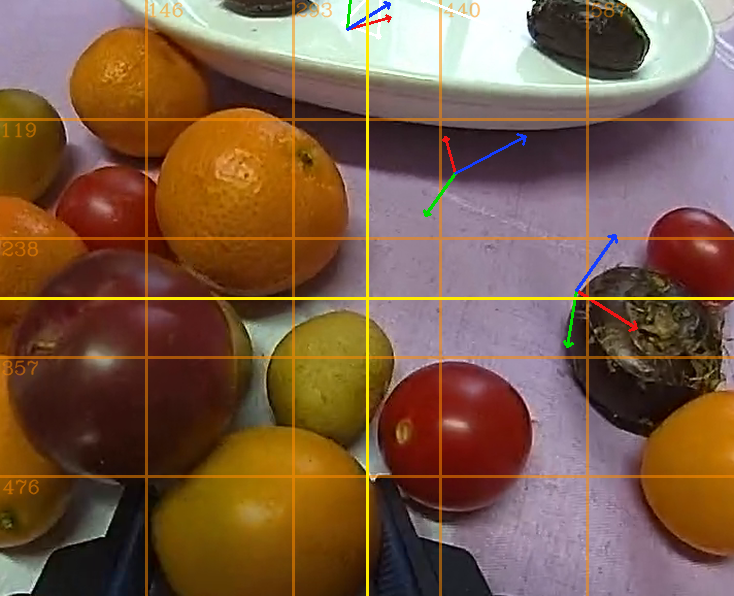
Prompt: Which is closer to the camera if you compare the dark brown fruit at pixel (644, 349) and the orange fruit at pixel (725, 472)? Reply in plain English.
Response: Between the orange fruit at pixel (725, 472) and the dark brown fruit at pixel (644, 349), the nearer to the camera turns out to be the orange fruit.

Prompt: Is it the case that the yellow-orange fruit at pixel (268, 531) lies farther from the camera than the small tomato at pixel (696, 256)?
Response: No

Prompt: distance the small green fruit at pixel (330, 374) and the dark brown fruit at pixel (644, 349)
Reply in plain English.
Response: In the real scene, the small green fruit at pixel (330, 374) and the dark brown fruit at pixel (644, 349) are separated by 71 mm, point to point.

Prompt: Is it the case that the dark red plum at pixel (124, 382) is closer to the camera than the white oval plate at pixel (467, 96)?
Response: Yes

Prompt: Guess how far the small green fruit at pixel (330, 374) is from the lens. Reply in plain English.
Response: The z-distance from the camera to the small green fruit at pixel (330, 374) is 123 mm.

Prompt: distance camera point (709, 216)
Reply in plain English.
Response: Point (709, 216) sits 157 mm from the camera.

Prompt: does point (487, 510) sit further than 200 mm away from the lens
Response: No

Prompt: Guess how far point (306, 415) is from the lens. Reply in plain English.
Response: The scene depth at point (306, 415) is 123 mm.

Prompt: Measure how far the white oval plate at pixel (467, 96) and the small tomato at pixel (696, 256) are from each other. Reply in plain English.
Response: The Euclidean distance from the white oval plate at pixel (467, 96) to the small tomato at pixel (696, 256) measures 73 mm.

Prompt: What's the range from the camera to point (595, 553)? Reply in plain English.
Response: Point (595, 553) appears at a camera distance of 123 mm.

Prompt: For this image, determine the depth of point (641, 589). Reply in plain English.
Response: The distance between the lens and point (641, 589) is 118 mm.

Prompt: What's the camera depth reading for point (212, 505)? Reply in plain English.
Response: The z-distance from the camera to point (212, 505) is 93 mm.

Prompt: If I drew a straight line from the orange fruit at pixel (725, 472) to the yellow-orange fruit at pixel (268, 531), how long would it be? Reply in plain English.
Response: The vector from the orange fruit at pixel (725, 472) to the yellow-orange fruit at pixel (268, 531) has a length of 89 mm.

